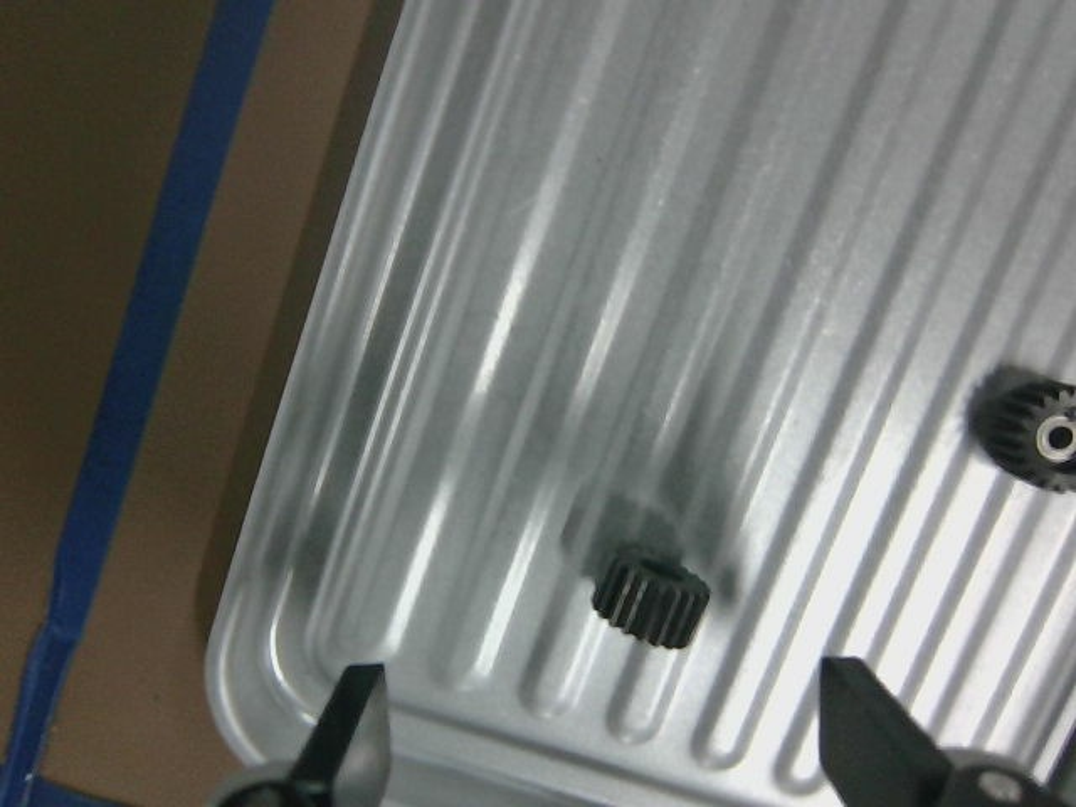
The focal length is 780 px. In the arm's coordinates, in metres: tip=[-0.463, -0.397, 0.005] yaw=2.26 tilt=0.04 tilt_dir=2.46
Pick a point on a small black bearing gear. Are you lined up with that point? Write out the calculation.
Small black bearing gear: at (1026, 427)
Where the gripper would land: (594, 664)
Offset right in the image ≈ 0.084 m
Offset up in the image ≈ 0.051 m
Image right, in the arm's axes = (cos(yaw), sin(yaw)) = (cos(2.26), sin(2.26)) = (-0.636, 0.772)
Image up, in the arm's axes = (-sin(yaw), cos(yaw)) = (-0.772, -0.636)
Move = offset right · image right + offset up · image up = 0.084 · (-0.636, 0.772) + 0.051 · (-0.772, -0.636) = (-0.093, 0.032) m
Target = tip + move = (-0.463, -0.397) + (-0.093, 0.032) = (-0.556, -0.365) m
Distance to move = √((-0.093)² + 0.032²) = 0.098 m
Lined up (within 0.02 m)? 0.098 ≥ 0.02, so no
